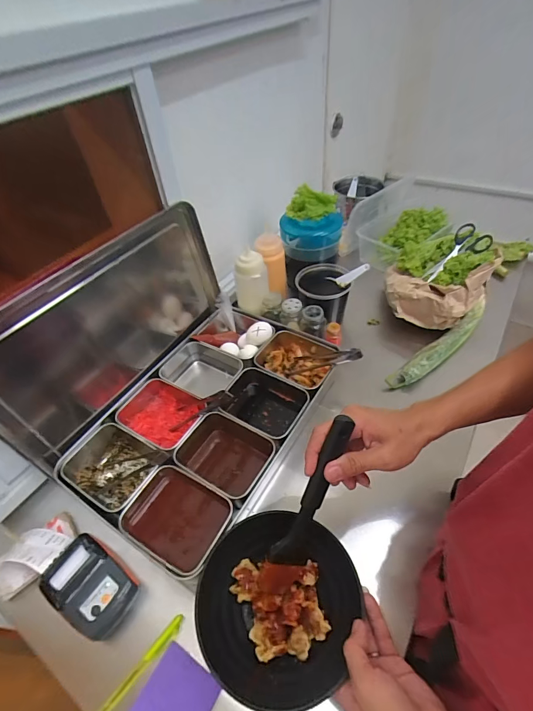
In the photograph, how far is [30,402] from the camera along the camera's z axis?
0.86m

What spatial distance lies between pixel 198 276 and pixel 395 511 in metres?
0.57

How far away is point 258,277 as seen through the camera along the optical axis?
27.39 inches

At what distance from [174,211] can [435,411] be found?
49.2cm

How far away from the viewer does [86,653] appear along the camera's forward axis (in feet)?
1.62

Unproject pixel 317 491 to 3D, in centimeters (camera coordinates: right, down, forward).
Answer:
(5.4, 14.4, 38.2)

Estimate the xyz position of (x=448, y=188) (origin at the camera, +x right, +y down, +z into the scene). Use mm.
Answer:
(774, -709, 1539)

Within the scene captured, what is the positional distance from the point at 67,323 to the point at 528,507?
36.32 inches

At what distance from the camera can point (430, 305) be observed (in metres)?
0.72

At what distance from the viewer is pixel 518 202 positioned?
4.657ft

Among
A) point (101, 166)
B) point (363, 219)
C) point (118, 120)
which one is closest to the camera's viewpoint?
point (118, 120)

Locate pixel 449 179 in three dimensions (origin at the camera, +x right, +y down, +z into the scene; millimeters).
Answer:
(736, -708, 1455)

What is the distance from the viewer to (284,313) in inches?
27.61

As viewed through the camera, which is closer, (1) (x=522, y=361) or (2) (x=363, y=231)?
(1) (x=522, y=361)

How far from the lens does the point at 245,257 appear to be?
0.67 m

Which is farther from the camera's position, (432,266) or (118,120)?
(432,266)

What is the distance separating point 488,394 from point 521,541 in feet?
0.53

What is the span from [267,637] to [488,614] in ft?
0.81

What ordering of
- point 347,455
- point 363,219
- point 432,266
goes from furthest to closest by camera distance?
point 363,219
point 432,266
point 347,455

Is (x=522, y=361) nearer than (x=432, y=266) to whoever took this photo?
Yes

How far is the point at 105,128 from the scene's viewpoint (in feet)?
1.86

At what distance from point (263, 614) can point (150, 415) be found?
0.36 metres

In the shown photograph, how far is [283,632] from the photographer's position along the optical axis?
1.362ft
